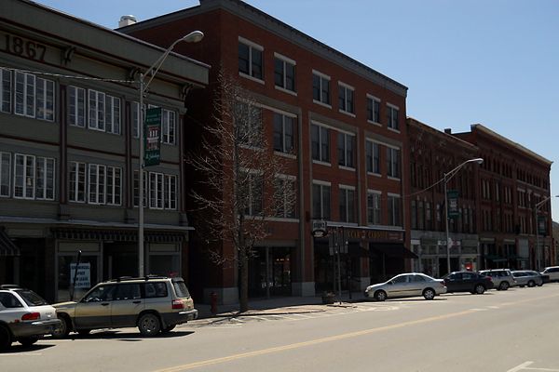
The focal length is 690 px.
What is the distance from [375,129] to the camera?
51.9 metres

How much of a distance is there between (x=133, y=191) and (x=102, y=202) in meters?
1.90

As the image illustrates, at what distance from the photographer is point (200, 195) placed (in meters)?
35.6

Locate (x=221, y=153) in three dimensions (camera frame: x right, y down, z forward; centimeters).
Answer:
(-274, -151, 3269)

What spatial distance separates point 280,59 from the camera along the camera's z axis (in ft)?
135

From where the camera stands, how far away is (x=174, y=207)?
3262 centimetres

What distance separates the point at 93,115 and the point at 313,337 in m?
15.0

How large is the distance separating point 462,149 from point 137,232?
45223 millimetres

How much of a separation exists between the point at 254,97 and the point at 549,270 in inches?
1746

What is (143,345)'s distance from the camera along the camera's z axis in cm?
1734

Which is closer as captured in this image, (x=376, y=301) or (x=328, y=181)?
(x=376, y=301)

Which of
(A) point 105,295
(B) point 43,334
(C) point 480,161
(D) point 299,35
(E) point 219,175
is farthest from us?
(C) point 480,161

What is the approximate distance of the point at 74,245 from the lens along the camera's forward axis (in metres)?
27.2

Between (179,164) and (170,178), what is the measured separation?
836mm

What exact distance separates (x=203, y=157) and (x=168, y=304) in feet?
53.5

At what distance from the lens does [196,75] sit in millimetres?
33750

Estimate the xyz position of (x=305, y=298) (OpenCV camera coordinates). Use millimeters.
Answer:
(1443, 6377, 39094)

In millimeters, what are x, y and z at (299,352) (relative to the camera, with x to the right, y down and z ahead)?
(428, 3571, 14820)

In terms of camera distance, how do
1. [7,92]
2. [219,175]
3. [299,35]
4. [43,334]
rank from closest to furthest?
[43,334], [7,92], [219,175], [299,35]

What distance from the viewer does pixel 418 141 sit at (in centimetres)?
5875

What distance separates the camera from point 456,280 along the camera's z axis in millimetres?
45344

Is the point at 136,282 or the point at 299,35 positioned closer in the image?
the point at 136,282
